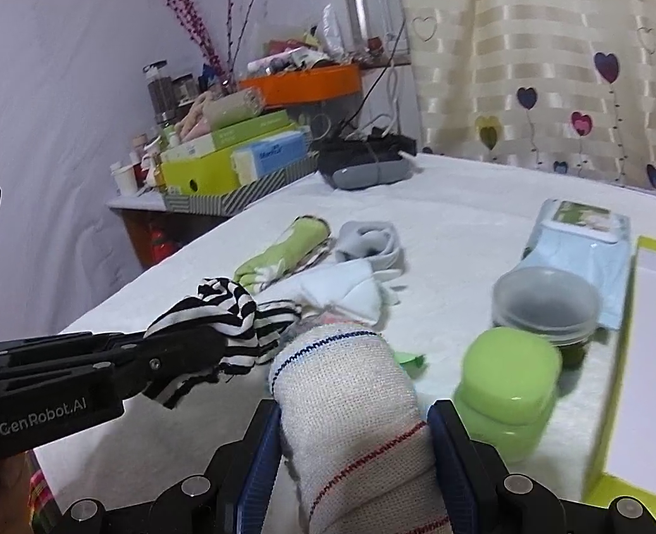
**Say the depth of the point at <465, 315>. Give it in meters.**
0.294 meters

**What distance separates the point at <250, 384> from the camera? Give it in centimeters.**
26.7 centimeters

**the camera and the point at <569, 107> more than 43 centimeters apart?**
Yes

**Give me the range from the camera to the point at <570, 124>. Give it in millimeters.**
626 millimeters

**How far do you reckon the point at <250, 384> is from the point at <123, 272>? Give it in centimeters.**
110.5 centimeters

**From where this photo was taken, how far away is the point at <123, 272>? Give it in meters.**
1.173 meters

